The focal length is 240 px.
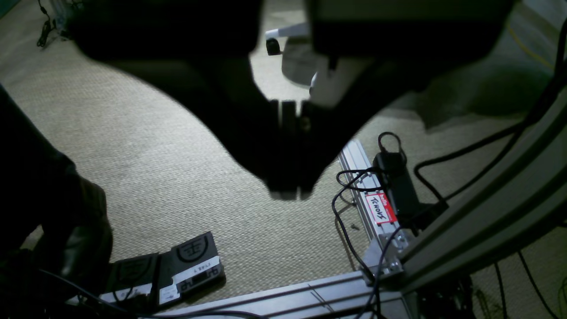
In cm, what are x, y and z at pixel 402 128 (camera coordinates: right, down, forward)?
(43.2, -11.3, 86.2)

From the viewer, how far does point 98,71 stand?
1071mm

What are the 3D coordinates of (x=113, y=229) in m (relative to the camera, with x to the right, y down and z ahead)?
(-0.436, 0.180, 0.614)

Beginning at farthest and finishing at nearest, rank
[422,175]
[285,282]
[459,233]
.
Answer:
[422,175], [285,282], [459,233]

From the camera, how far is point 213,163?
737mm

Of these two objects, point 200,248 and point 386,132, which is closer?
point 200,248

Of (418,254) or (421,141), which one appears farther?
(421,141)

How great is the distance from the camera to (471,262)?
0.925ft

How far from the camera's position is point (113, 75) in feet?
3.426

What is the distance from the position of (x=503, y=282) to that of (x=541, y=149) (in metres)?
0.572

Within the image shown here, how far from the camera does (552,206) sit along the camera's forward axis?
17.9cm

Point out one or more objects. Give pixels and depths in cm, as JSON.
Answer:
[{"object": "metal rail", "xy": [371, 182], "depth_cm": 63.9}, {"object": "black adapter", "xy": [398, 186], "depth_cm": 63.8}, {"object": "red-and-white label", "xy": [381, 208], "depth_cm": 58.6}]

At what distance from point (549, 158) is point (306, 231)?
481mm

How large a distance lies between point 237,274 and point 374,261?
0.301m

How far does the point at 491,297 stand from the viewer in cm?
52.8

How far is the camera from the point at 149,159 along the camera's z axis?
0.754m

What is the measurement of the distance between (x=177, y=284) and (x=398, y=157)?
2.154ft

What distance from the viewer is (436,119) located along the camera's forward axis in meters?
0.893
